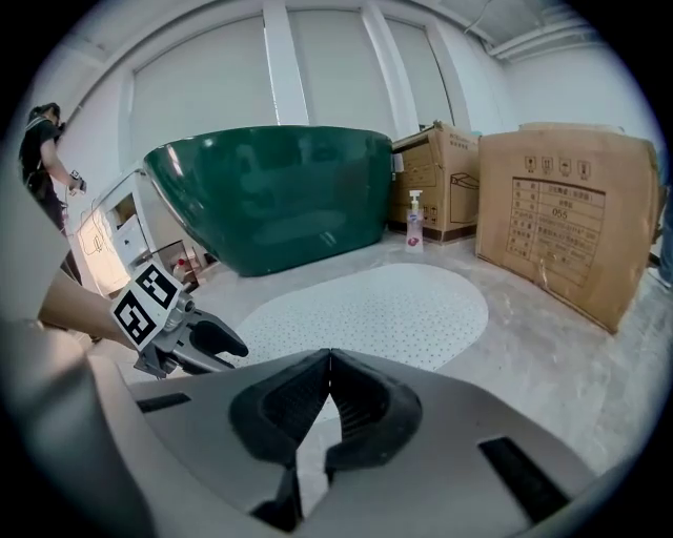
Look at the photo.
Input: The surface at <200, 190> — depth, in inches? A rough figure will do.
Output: 16 in
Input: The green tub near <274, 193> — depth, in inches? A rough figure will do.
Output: 20 in
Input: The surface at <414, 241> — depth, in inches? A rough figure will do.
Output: 23 in
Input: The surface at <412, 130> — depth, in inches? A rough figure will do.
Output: 37 in
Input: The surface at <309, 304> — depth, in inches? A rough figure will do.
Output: 17 in
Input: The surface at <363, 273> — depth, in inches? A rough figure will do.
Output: 21 in
